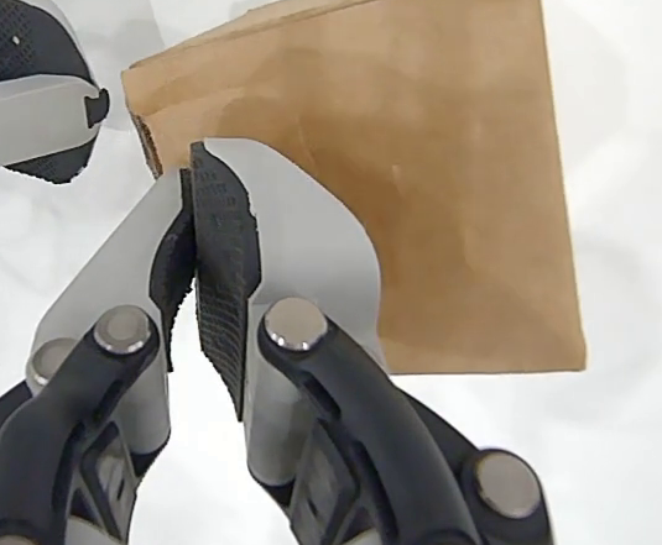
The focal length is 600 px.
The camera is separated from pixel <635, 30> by 16.5 centimeters.
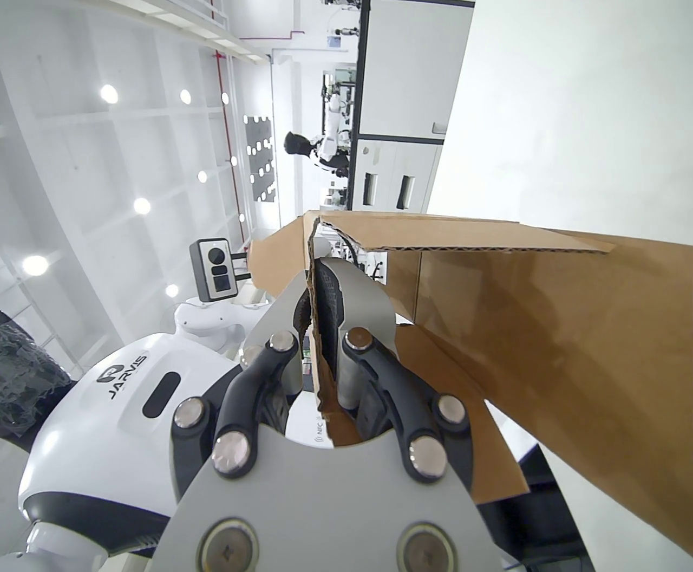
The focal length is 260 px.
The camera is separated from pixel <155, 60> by 428.5 centimeters.
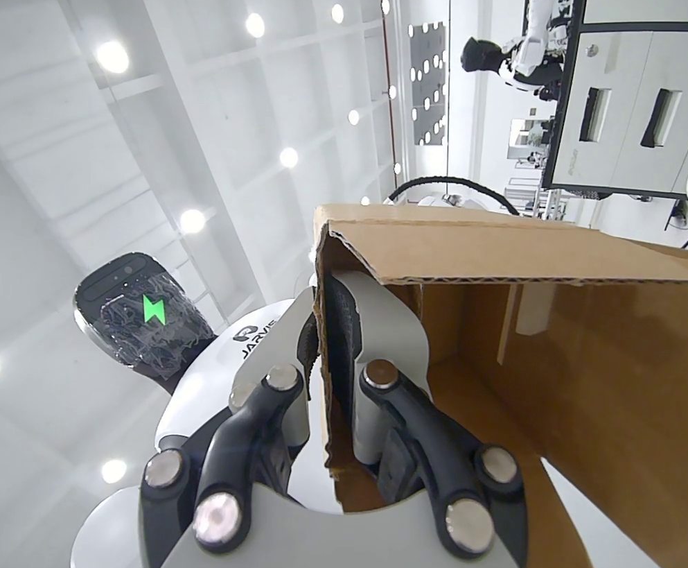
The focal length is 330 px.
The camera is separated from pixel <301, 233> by 552.9 centimeters.
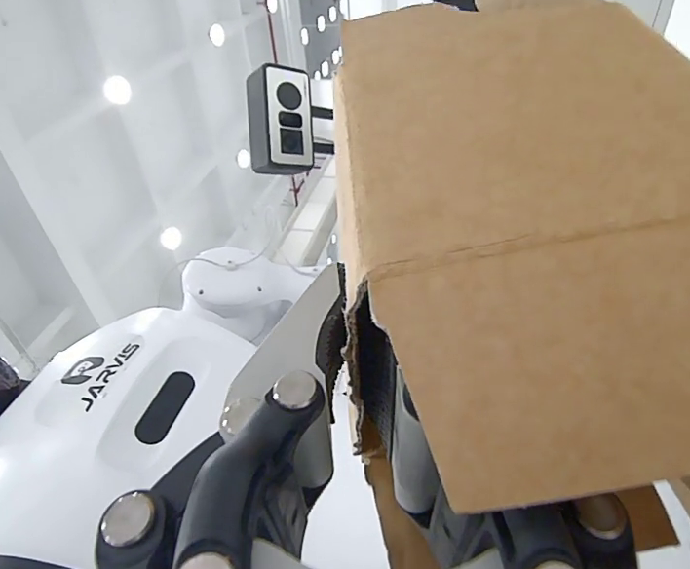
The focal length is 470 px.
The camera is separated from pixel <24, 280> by 397.8 centimeters.
